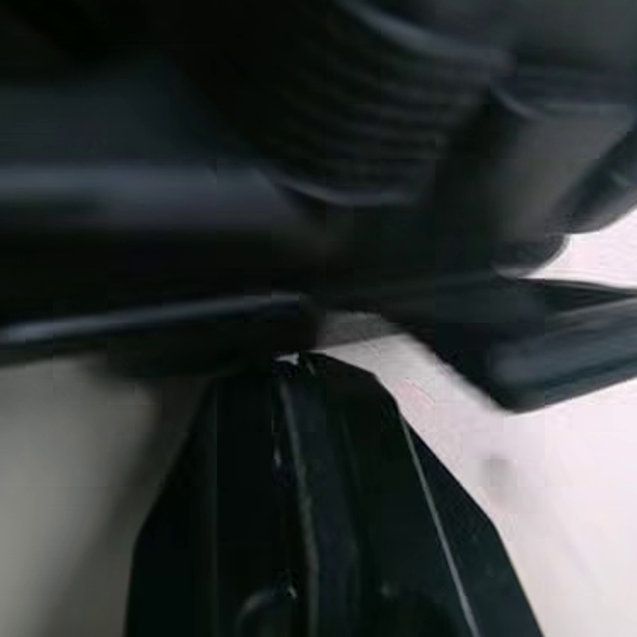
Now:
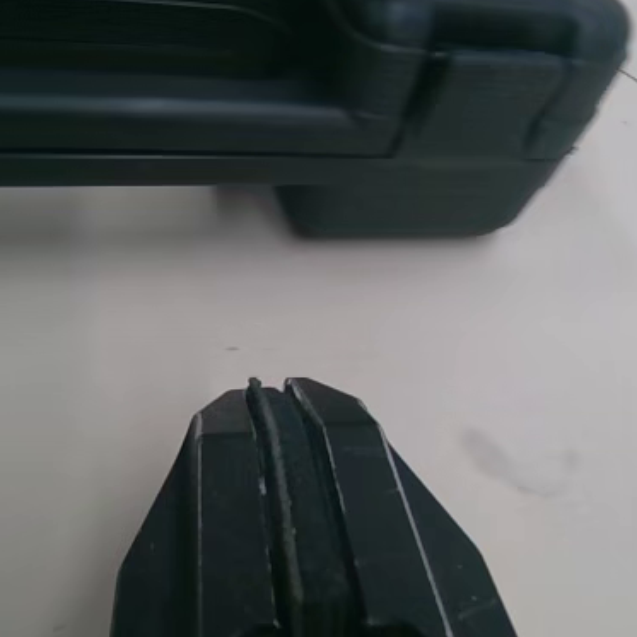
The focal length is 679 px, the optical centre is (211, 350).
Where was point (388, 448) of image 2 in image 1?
on the gripper
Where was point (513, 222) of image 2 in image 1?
moved
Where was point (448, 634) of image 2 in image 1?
on the gripper
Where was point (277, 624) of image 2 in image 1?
on the gripper
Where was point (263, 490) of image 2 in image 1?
on the gripper
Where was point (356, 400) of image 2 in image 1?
on the gripper
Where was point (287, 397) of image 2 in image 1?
on the gripper
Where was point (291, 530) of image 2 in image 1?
on the gripper
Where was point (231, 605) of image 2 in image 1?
on the gripper
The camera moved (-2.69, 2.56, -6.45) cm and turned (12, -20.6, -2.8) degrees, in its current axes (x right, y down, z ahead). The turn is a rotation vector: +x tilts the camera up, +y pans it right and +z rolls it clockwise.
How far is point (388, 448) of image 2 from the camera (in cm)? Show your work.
Same point in image 1: it moves with the camera, so can't triangulate
Depth ≈ 7.1 cm
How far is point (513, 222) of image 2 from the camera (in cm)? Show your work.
Same point in image 1: it moved, so can't triangulate
Depth ≈ 15.8 cm
